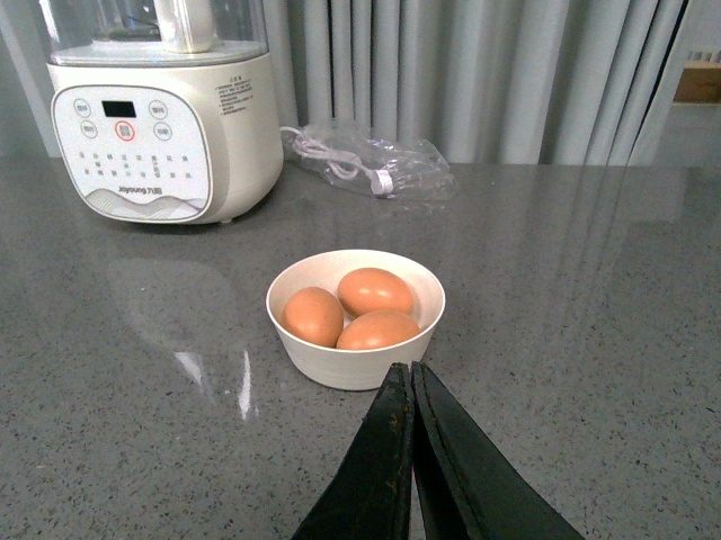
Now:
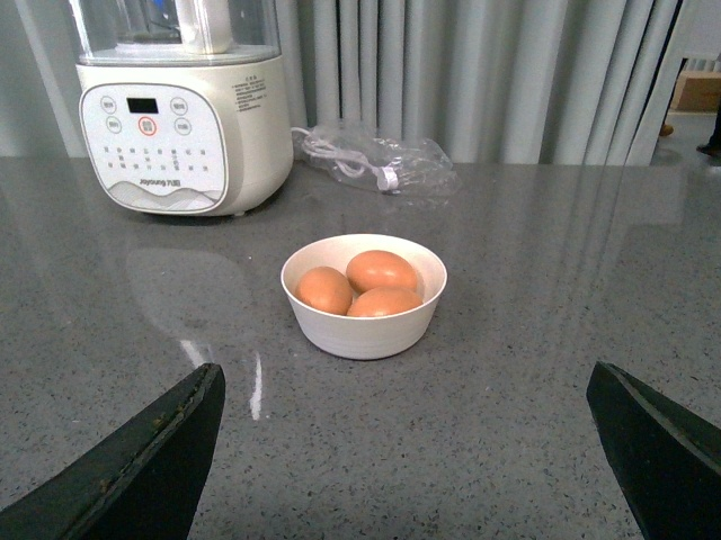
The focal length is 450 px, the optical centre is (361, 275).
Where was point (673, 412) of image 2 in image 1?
on the gripper
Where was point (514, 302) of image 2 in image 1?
[516, 321]
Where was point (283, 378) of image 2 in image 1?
[269, 412]
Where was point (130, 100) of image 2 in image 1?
[105, 103]
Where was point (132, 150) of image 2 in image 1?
[109, 156]
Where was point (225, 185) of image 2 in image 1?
[210, 192]
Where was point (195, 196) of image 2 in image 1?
[178, 204]
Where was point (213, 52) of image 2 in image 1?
[195, 51]
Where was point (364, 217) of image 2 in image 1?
[357, 224]
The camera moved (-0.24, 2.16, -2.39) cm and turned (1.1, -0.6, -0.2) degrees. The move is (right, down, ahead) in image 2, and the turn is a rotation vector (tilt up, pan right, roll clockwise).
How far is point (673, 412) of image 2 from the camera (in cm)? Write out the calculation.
Match in image 1: it moves with the camera, so can't triangulate
Estimated depth: about 8.0 cm
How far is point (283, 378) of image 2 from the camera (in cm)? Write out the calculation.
Match in image 1: (269, 412)
Lens distortion: small
With the camera's turn undone = (269, 412) rotated by (-1.1, 0.6, 0.2) degrees = (273, 421)
Disparity in y = 421 - 378 = 43 px
Pixels from centre = 421 - 275 = 146 px
Depth = (focal length * move down - pixels from centre * move ahead) / disparity = (450 * 2.16 - 146 * (-2.39)) / 43 = (972 - (-348.94)) / 43 = 1320.94 / 43 = 30.7 cm
